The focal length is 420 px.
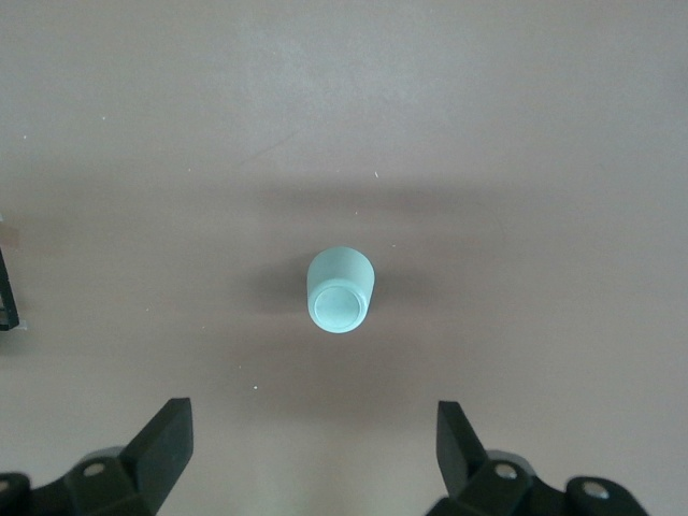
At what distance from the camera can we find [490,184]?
438 millimetres

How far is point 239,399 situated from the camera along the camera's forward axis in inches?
20.68

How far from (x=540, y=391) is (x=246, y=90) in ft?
1.595

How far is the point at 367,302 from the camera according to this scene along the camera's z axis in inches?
15.77

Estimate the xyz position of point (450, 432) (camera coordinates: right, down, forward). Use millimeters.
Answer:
(32, 54, 128)

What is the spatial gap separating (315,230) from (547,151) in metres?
0.256

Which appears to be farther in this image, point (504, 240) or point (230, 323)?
point (230, 323)

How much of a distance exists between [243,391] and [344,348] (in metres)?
0.142

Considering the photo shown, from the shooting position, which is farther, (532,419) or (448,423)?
(532,419)

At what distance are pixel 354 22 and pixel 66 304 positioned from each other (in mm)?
452

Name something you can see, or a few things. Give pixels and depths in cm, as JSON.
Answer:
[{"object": "cup", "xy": [342, 290], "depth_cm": 38.9}]

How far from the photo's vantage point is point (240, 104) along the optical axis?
1.374 ft

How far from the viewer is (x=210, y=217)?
0.455m

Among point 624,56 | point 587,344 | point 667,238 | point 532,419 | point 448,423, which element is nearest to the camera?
point 448,423

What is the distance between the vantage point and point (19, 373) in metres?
0.520

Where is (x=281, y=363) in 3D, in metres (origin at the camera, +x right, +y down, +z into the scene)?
(-0.080, 0.127, 0.508)

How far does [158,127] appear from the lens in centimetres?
42.7

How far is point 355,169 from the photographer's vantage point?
436mm
